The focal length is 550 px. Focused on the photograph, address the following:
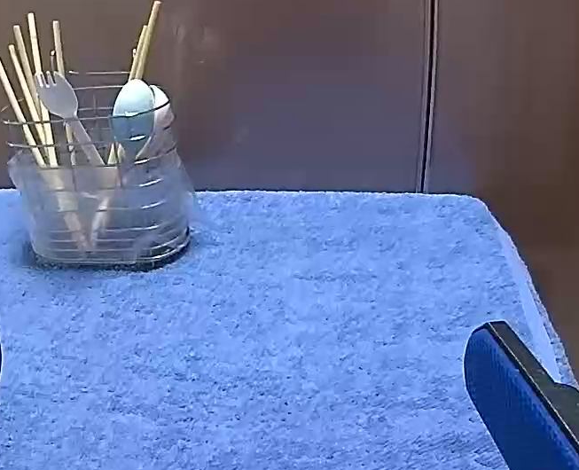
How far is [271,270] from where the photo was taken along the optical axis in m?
0.44

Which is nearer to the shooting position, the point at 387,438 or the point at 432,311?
the point at 387,438

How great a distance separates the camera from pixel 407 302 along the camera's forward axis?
399 millimetres

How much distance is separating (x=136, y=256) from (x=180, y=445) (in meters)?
0.19

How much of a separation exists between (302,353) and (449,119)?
0.949 feet

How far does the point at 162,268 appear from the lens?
1.454 feet

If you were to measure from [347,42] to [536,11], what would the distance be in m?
0.19

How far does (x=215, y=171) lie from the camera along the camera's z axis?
0.56 meters

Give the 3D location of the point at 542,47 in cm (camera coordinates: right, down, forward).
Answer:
(25.2, -17.4, 47.2)

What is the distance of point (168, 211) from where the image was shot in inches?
16.76

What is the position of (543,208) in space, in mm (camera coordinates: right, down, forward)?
(281, -22, 558)

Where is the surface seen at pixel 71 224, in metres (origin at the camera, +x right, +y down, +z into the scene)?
(-0.176, -0.006, 0.420)

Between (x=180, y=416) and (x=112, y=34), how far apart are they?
1.220 feet

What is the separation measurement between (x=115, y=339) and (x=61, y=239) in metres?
0.12

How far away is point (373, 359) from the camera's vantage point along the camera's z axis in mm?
349

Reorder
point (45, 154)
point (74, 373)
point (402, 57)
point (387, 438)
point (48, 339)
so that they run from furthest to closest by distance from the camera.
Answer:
point (402, 57) → point (45, 154) → point (48, 339) → point (74, 373) → point (387, 438)

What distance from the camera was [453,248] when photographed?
0.46 m

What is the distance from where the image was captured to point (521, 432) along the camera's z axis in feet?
0.30

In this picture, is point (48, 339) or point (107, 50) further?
point (107, 50)

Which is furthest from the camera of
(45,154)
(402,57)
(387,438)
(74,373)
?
(402,57)

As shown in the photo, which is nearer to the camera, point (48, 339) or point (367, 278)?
point (48, 339)

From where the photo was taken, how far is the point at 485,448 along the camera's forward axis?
279 mm

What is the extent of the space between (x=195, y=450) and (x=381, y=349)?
140mm
